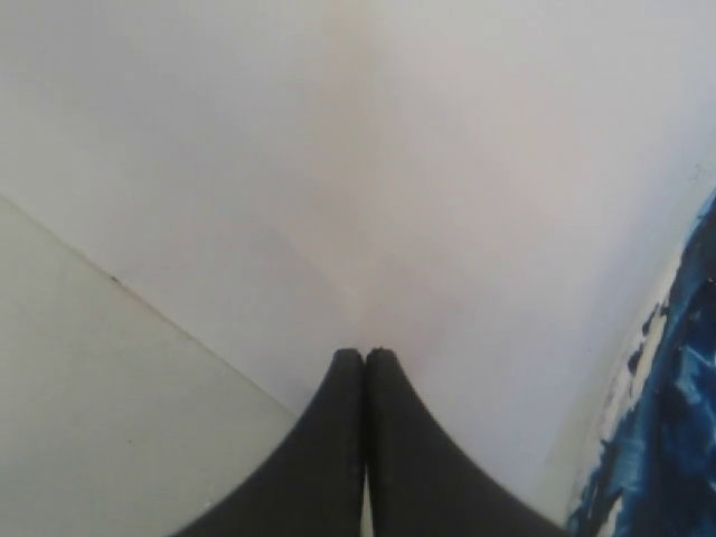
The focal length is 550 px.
**fingers -> the dark blue paint at (657,467): lateral, vertical, depth? (in cm)**
right 8.1 centimeters, then down 3.9 centimeters, then forward 2.0 centimeters

